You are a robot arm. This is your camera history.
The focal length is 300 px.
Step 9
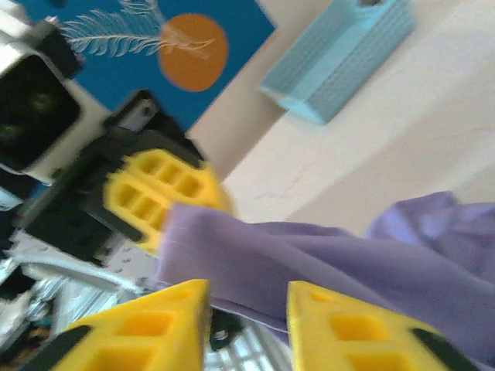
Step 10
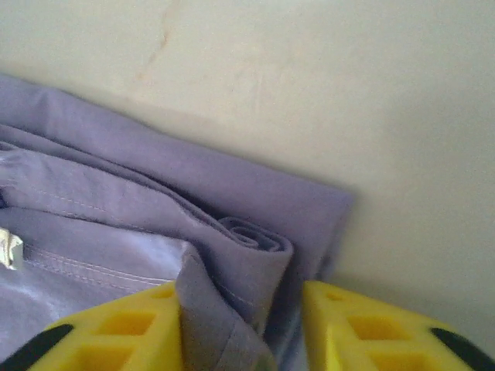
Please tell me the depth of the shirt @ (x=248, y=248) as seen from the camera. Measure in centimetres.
8.4
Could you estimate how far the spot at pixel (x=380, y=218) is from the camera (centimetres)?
8.8
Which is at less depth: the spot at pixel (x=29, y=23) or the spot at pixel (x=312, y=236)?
spot at pixel (x=312, y=236)
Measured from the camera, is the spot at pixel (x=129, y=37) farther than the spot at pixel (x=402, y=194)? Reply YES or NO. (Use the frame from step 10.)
YES
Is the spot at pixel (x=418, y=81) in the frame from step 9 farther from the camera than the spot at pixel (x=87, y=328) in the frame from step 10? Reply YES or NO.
YES
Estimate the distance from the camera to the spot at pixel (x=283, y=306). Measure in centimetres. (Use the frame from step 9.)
11.7
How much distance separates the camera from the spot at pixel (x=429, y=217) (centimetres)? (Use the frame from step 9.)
33.4
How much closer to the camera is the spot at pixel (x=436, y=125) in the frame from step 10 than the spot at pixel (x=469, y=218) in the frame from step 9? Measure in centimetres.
22.3
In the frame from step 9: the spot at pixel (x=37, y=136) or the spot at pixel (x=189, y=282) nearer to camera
spot at pixel (x=189, y=282)
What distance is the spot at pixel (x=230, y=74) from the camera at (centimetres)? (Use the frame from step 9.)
72.8
